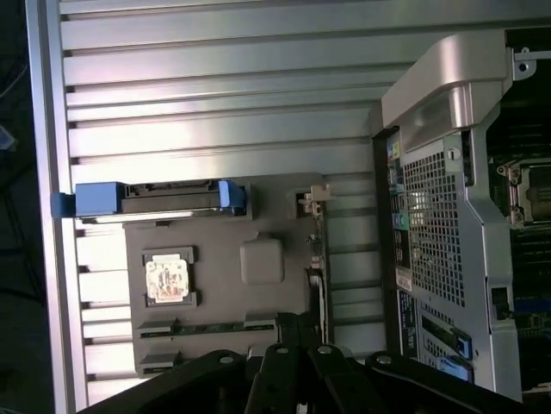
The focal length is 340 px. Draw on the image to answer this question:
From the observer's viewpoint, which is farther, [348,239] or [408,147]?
[348,239]

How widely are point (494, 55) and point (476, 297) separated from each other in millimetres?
151

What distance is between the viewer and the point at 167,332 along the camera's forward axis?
346mm

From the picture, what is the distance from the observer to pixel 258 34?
37.4cm

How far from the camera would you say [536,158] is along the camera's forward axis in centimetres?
35.6

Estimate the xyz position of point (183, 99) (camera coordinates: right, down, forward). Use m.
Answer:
(-0.100, -0.123, 0.374)

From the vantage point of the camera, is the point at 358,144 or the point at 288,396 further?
the point at 358,144

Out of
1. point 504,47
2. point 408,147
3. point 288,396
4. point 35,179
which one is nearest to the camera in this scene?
point 288,396

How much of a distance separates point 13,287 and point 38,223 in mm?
239

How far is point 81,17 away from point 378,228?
0.403 metres

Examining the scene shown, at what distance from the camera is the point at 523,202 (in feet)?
1.161

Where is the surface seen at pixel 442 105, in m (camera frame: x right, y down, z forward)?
(0.116, -0.073, 0.232)

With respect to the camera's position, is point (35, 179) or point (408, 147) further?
point (35, 179)

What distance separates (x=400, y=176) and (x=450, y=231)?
0.097 meters

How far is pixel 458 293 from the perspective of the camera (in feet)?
0.791

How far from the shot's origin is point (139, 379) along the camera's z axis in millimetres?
370

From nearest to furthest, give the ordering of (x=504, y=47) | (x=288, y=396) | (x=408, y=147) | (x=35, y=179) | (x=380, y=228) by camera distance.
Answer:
(x=288, y=396)
(x=504, y=47)
(x=408, y=147)
(x=380, y=228)
(x=35, y=179)

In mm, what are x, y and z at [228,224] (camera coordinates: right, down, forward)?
(-49, 14, 363)

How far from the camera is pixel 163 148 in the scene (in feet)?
1.221

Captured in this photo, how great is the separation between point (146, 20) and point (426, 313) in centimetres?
43.0

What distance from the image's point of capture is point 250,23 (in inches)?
14.73

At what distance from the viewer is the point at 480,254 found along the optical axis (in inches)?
8.23

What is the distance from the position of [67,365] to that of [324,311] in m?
0.296
